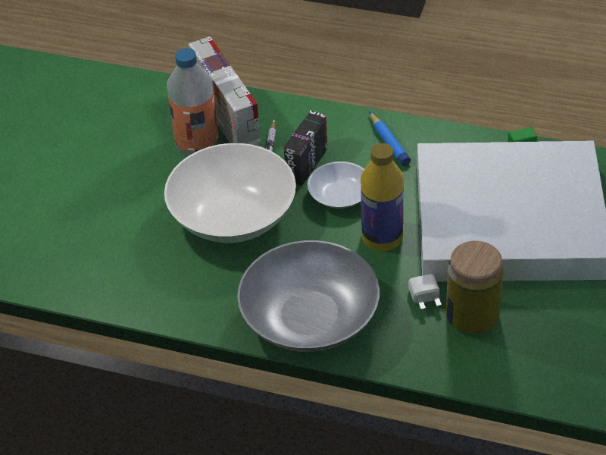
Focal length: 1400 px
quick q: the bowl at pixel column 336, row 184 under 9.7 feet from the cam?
Yes.
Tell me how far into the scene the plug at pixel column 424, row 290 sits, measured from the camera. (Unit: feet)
About 6.2 feet.
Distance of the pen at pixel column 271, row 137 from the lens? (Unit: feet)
About 7.0 feet.
